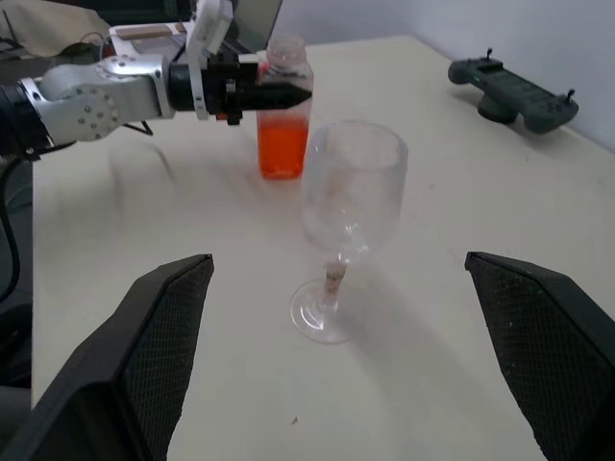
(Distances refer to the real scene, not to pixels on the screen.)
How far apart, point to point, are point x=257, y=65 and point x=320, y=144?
That's roughly 193 millimetres.
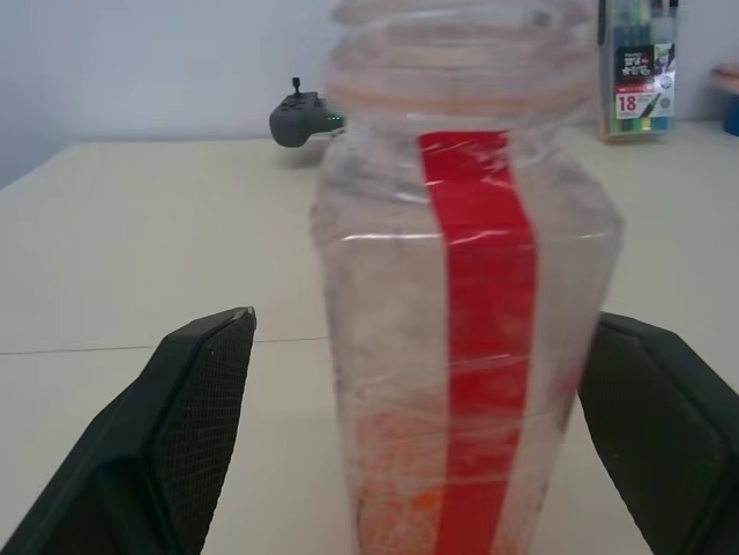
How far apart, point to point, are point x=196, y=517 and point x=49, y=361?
That's roughly 219 millimetres.
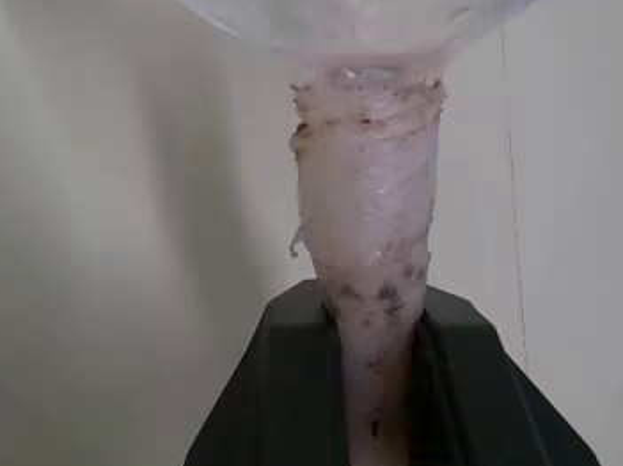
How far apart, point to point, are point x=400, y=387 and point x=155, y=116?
That's roughly 50 millimetres.
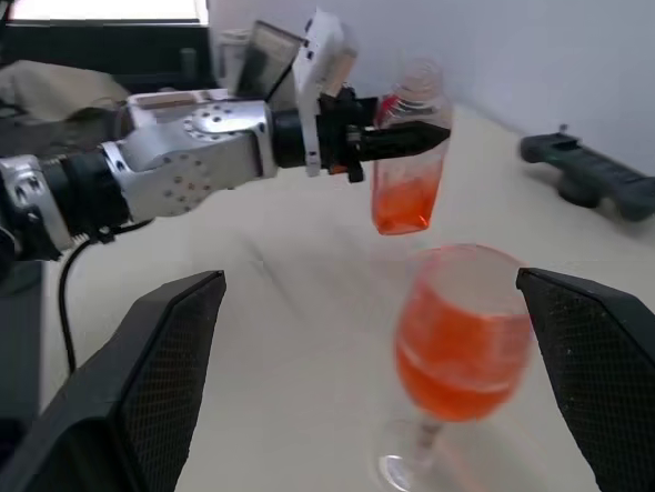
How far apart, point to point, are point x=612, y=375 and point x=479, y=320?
That's roughly 135 millimetres.
